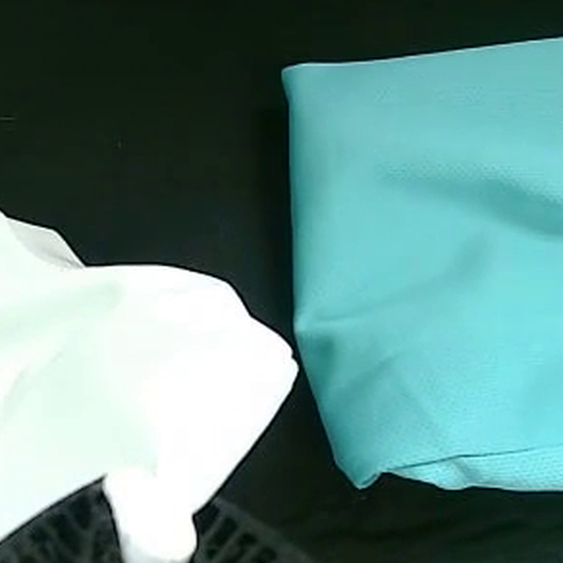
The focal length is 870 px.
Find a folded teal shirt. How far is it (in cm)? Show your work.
Location: (536, 247)
Opposite edges: (544, 41), (544, 490)
Size in pixels = 490 - 41 = 449 px
Real size ≈ 13.6 cm
Depth = focal length * real size / size in pixels = 870 * 13.6 / 449 = 26.4 cm
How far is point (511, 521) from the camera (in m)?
0.269
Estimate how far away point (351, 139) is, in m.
0.263
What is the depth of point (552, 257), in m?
0.261
